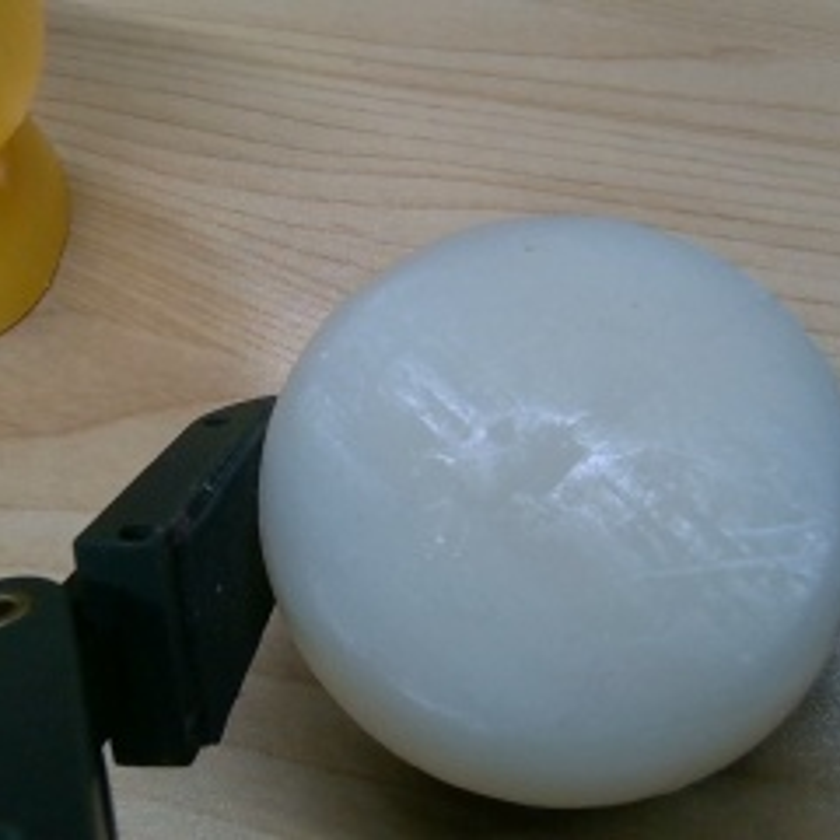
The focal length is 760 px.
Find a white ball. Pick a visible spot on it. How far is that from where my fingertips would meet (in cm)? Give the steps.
Where the fingertips would meet: at (541, 464), depth ≈ 11.2 cm
White ball: at (561, 470), depth ≈ 7.0 cm
Ahead = object depth − fingertip depth = 7.0 − 11.2 = -4.2 cm
Right of the fingertips ≈ -0.1 cm
Down from the fingertips ≈ -0.2 cm
Straight-line distance = √(ahead² + right² + down²) = √((-4.2)² + (-0.1)² + (-0.2)²) = 4.2 cm
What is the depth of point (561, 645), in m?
0.066
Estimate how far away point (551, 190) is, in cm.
14.0
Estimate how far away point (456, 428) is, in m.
0.073
